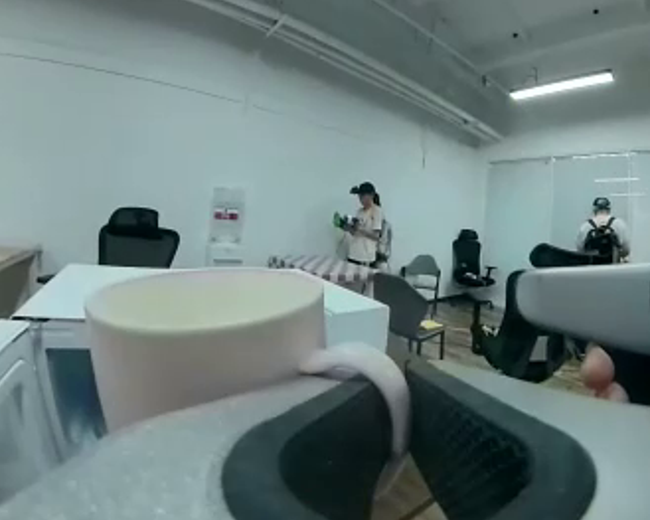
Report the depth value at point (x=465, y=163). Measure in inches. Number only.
163.2
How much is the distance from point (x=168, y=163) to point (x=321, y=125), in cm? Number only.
150.0
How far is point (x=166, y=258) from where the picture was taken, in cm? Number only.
171.1
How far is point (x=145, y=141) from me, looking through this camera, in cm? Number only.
220.1
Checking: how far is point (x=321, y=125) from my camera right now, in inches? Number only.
114.9
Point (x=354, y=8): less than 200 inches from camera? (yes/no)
yes
